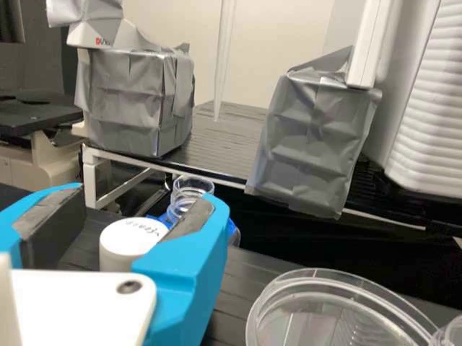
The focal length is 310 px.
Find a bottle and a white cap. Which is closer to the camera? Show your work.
Bottle: at (191, 193), depth ≈ 25.8 cm
White cap: at (131, 241), depth ≈ 17.6 cm
Comparison: 17.6 < 25.8
Closer to the camera: white cap
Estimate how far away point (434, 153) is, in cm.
24.2
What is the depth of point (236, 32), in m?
0.828
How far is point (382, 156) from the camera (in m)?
0.294
